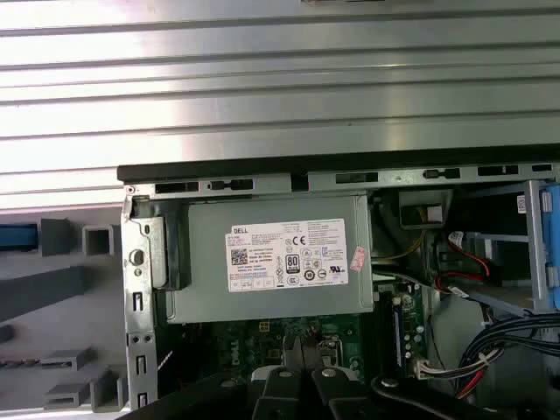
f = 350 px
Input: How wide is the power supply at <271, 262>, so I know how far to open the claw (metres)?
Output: 0.076 m.
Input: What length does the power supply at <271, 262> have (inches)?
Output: 4.3 in.
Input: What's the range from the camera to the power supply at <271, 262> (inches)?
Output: 8.8 in.
